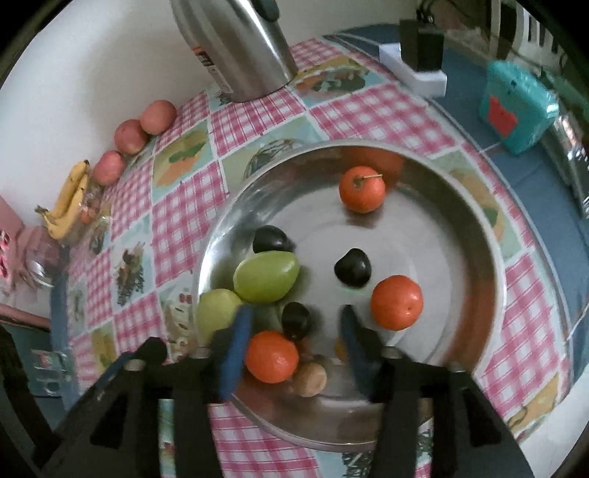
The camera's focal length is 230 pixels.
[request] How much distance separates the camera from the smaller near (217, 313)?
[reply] 141 millimetres
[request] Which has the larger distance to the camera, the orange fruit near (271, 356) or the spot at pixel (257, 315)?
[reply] the spot at pixel (257, 315)
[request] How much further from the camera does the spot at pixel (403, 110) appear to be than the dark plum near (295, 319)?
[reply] 44 millimetres
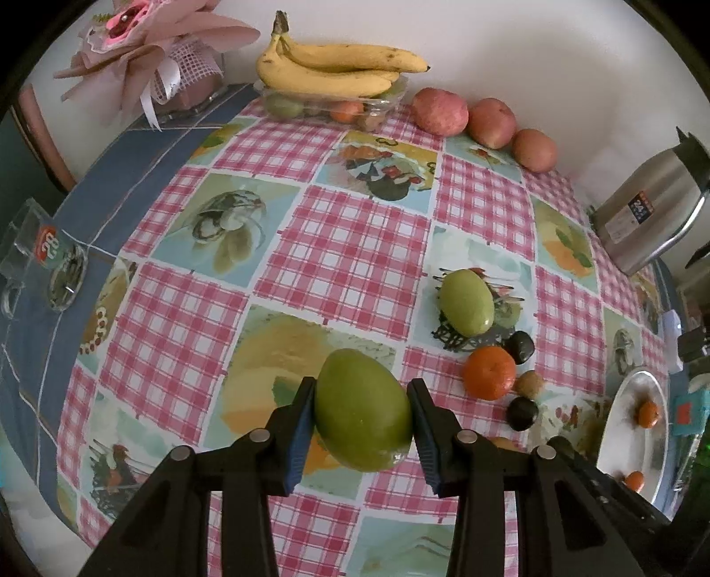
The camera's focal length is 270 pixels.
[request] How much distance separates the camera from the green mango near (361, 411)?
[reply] 88 millimetres
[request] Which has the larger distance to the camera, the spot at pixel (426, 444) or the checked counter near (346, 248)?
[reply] the checked counter near (346, 248)
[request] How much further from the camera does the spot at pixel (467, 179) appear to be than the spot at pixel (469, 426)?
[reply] 89 millimetres
